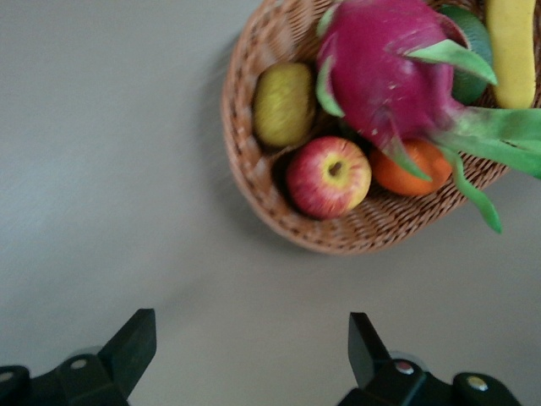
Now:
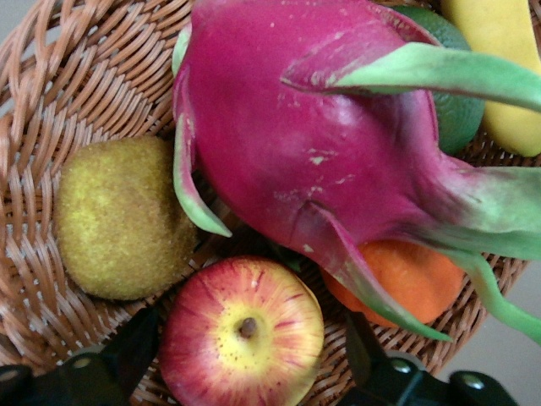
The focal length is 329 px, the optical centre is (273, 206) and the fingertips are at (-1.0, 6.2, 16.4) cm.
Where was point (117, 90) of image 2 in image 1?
[286, 36]
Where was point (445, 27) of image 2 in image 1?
[476, 26]
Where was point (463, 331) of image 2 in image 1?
[443, 208]
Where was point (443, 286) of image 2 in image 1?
[436, 174]
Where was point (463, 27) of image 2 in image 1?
[491, 27]
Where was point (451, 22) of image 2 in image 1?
[484, 23]
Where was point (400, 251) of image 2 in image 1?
[417, 148]
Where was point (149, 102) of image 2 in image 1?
[295, 44]
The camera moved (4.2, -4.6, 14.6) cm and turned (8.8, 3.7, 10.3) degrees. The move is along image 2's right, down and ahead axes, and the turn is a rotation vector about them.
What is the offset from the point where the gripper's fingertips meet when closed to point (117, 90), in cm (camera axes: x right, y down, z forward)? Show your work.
Same point in image 1: (286, 36)
Lens distortion: small
Without the rotation = (286, 36) rotated by (-8.8, -3.7, -10.3) degrees = (240, 97)
Disparity in x = 240 - 117 = 123 px
Pixels from centre = 240 - 273 = -33 px
Depth = (focal length * move right - pixels from centre * move ahead) / disparity = (329 * 4.2 - (-33) * 14.6) / 123 = (1381.8 - (-481.8)) / 123 = 1863.6 / 123 = 15.2 cm
Right of the camera = (x - centre x) * depth / focal length = (117 - 273) * 15.2 / 329 = -7.2 cm
Down from the camera = (y - centre y) * depth / focal length = (90 - 206) * 15.2 / 329 = -5.4 cm
From the fingertips = (right, down, depth) - fingertips = (-7.2, -5.4, 15.2) - (-1.0, 6.2, 16.4) = (-6.2, -11.6, -1.2) cm
Between the fingers? no
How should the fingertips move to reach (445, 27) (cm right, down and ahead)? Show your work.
Same point in image 1: (476, 26)
Lens distortion: small
Without the rotation = (476, 26) rotated by (-8.8, -3.7, -10.3) degrees = (408, 64)
Disparity in x = 408 - 445 = -37 px
Pixels from centre = 408 - 273 = 135 px
Depth = (focal length * move right - pixels from centre * move ahead) / disparity = (329 * 4.2 - 135 * 14.6) / (-37) = (1381.8 - 1971) / (-37) = -589.2 / (-37) = 15.9 cm
Right of the camera: about 8.4 cm
Down from the camera: about -8.8 cm
From the fingertips = (right, down, depth) - fingertips = (8.4, -8.8, 15.9) - (-1.0, 6.2, 16.4) = (9.4, -15.0, -0.5) cm
Between the fingers? no
